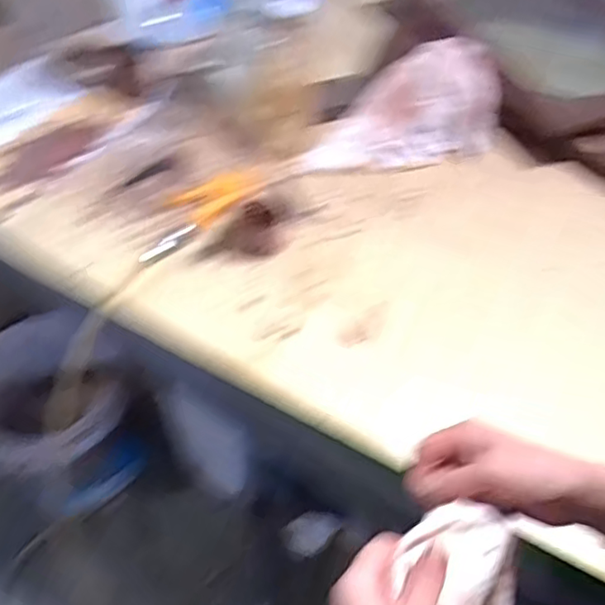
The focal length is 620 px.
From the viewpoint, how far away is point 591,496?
16.88 inches

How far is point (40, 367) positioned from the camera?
1.344 m

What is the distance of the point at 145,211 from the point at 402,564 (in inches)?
22.69

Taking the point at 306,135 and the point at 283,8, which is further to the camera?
the point at 306,135

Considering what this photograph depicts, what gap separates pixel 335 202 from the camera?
2.770 ft

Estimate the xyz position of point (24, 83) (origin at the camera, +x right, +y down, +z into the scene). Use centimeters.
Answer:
(-43.1, -34.0, 95.6)

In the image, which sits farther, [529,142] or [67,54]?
[67,54]

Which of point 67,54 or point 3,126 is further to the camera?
point 67,54

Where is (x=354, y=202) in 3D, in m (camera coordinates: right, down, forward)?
(0.072, -0.137, 0.847)

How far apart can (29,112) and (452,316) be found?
677 mm

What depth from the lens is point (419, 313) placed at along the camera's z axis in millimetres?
838

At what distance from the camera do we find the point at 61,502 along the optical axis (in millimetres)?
1436

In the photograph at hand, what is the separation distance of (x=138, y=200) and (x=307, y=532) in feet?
2.407

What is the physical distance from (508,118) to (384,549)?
69.5 centimetres

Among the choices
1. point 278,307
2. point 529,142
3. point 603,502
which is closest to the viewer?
point 603,502

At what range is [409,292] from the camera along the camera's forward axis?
825mm

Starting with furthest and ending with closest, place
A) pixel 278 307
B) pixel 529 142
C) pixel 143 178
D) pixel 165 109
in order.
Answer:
pixel 165 109 → pixel 529 142 → pixel 143 178 → pixel 278 307

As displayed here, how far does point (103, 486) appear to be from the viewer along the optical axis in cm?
145.0

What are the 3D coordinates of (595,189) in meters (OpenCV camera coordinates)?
(0.400, -0.154, 0.842)

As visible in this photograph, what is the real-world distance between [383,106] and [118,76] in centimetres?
44.5

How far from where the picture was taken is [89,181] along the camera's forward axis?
2.846 ft

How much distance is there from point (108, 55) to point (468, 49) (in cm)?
59.7

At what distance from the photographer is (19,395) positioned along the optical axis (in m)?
1.350
